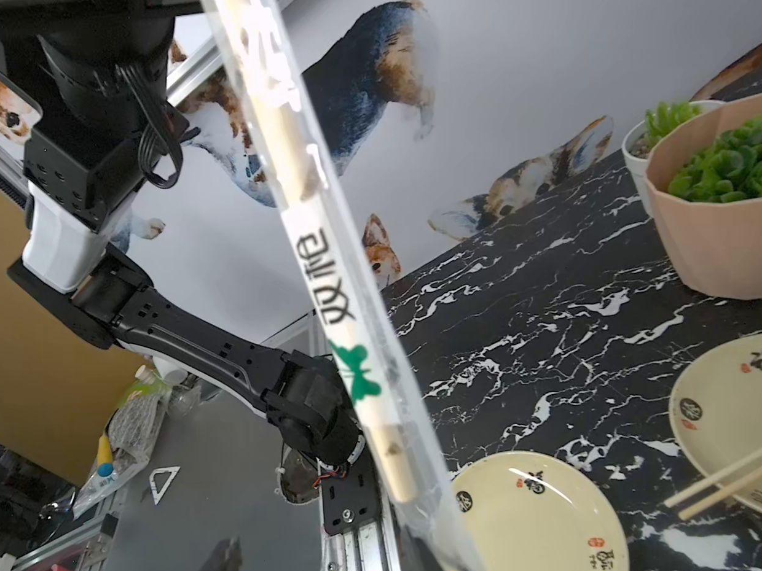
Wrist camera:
To place the pink plant pot at (750, 248) at the yellow plate at (541, 520), which direction across the image would it travel, left or right? Answer: Left
Suppose the gripper extends 5.8 inches forward. Do the fingertips end up short of the point level with the pink plant pot at (750, 248)? True or false? Answer: True
In the image, does the pink plant pot at (750, 248) appear up or down from the yellow plate at (541, 520)? Answer: Up
